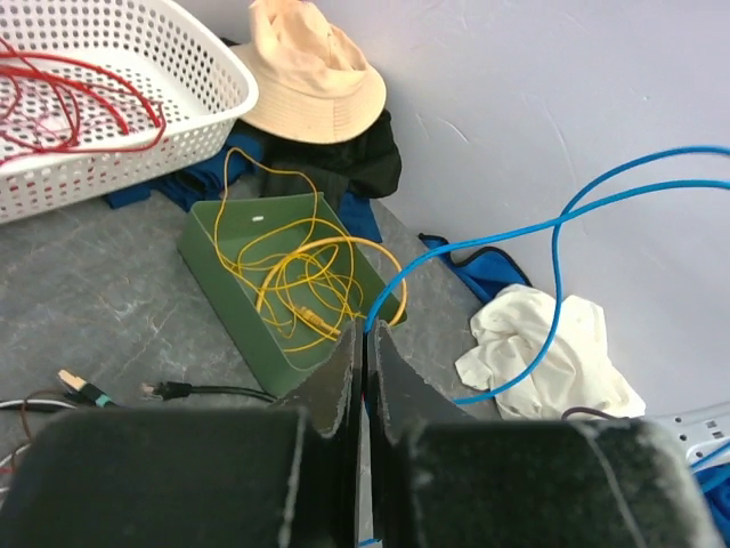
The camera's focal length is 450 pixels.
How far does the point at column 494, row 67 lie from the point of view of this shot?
65.8 centimetres
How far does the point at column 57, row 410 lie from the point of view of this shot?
31.6 centimetres
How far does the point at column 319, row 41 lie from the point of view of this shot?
62.3 centimetres
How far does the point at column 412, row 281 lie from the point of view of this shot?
67.8 centimetres
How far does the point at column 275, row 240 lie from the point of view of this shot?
55.4 centimetres
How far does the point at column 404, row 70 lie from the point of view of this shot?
71.7 centimetres
